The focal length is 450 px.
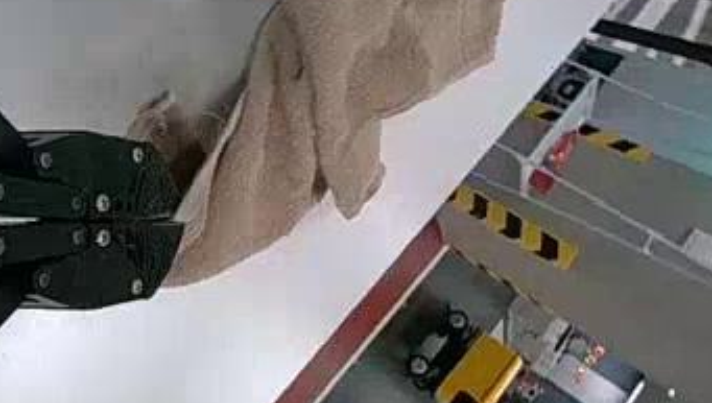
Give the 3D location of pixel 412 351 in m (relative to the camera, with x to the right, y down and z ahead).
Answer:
(0.493, 1.330, 3.981)

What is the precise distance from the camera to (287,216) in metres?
0.33

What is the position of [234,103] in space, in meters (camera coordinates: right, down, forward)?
(-0.080, -0.064, 0.296)

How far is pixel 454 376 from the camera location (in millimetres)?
3823

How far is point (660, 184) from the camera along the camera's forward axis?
2.13m

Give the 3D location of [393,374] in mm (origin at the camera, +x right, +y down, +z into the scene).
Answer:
(321, 1501, 3882)

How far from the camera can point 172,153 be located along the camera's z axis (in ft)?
0.89

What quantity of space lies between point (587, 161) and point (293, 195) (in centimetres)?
230.7

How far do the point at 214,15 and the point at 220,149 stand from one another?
7.6 cm

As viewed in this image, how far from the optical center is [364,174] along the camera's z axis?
355 mm

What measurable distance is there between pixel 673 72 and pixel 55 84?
291.2 cm

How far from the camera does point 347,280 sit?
0.55 metres

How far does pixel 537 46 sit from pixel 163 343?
56.9cm

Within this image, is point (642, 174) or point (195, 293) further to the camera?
point (642, 174)

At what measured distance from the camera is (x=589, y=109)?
2256mm

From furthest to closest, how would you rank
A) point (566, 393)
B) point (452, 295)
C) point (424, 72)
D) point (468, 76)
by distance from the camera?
point (566, 393) → point (452, 295) → point (468, 76) → point (424, 72)

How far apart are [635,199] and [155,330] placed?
7.530ft

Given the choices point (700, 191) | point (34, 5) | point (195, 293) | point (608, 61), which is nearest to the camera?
point (34, 5)

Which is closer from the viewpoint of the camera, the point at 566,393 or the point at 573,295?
the point at 573,295

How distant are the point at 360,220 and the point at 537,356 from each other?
24.697ft

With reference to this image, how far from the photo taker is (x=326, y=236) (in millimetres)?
466

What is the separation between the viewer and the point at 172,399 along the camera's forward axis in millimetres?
407
